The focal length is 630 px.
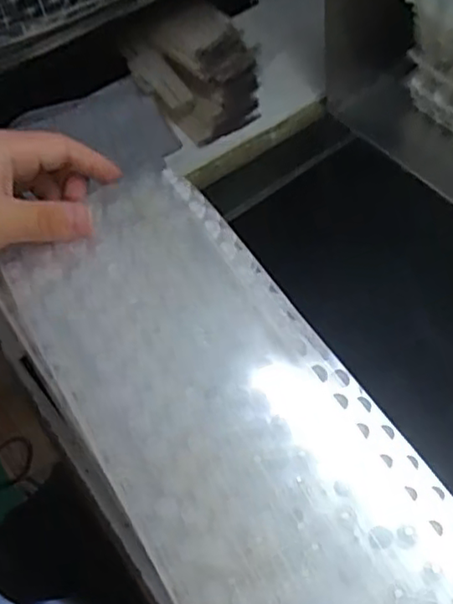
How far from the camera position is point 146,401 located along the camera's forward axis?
0.320 meters

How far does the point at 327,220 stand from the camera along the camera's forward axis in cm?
54.2

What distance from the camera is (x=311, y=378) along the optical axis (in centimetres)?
30.9

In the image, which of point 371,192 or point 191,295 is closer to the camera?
point 191,295

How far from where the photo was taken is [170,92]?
0.588 m

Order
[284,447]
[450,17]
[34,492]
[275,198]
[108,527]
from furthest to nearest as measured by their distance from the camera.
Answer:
[34,492] > [275,198] > [450,17] > [108,527] > [284,447]

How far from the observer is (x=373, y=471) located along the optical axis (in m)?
0.278

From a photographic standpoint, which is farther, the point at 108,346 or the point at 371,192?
the point at 371,192

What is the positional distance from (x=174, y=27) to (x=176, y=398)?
0.345 meters

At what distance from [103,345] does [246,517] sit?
12.7 centimetres

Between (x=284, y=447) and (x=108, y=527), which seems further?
(x=108, y=527)

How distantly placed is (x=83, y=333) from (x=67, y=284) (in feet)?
0.121

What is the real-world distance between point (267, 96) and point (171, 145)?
10.0 centimetres

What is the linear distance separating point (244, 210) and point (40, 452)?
34.6cm

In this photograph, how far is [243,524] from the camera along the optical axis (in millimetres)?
272

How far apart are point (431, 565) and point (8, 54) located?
0.469 metres

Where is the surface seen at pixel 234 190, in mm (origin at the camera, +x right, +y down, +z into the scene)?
(8, -84, 540)

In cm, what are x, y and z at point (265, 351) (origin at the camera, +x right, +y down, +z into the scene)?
(2.0, 2.7, 32.6)

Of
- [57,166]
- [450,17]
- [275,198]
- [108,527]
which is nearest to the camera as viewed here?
[108,527]

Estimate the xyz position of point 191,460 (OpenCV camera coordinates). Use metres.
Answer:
(-0.017, 0.077, 0.295)

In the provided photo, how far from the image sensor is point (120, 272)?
0.376m

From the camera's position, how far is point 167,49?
561mm

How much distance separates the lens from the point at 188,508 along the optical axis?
0.925 feet
